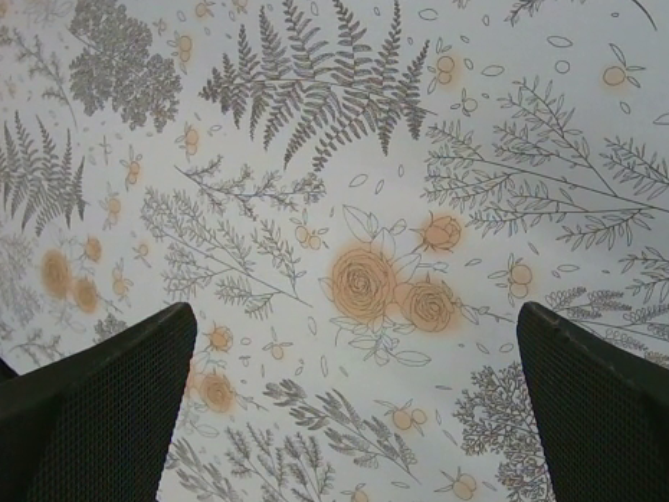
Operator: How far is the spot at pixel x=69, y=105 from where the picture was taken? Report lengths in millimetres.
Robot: 438 mm
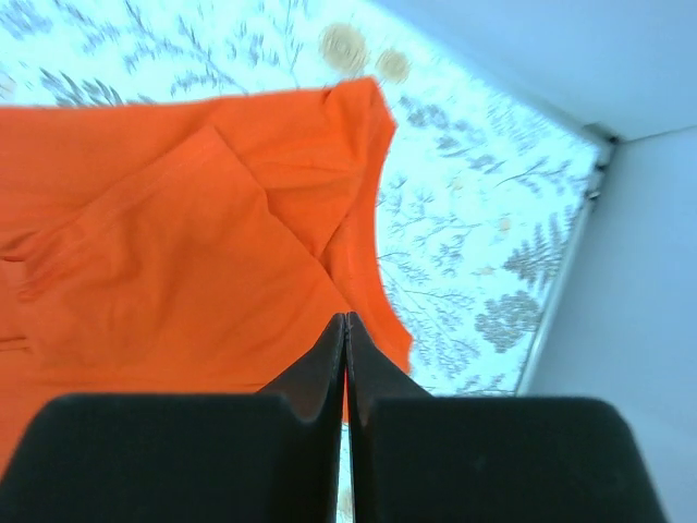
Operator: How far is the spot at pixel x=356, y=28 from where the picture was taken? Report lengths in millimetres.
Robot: 314 mm
